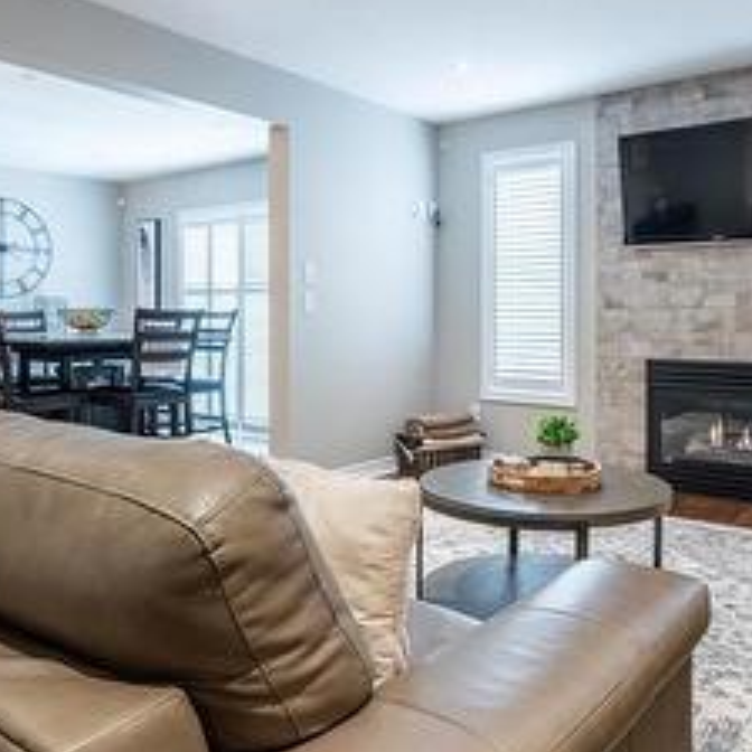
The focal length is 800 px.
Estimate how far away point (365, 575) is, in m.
1.07
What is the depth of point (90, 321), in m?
5.77
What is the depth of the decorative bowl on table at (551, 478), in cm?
260.5
